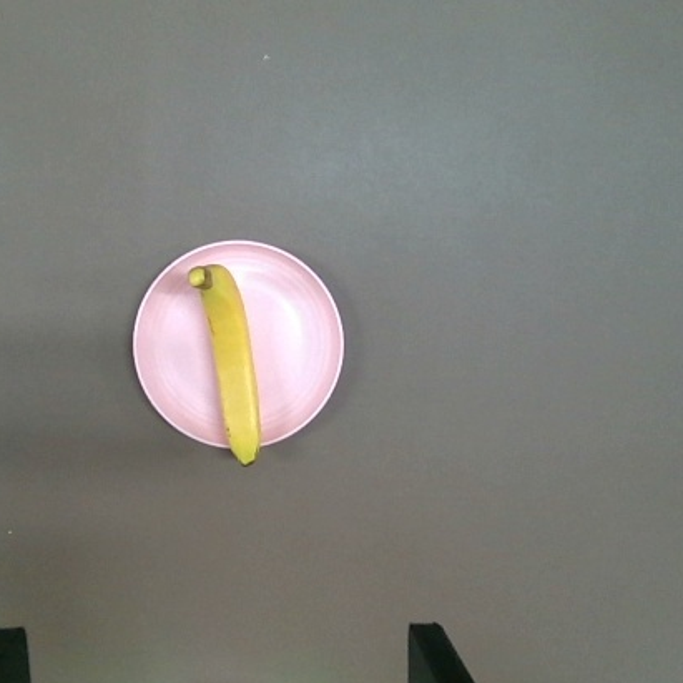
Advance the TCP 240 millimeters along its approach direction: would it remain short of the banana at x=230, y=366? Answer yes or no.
Yes
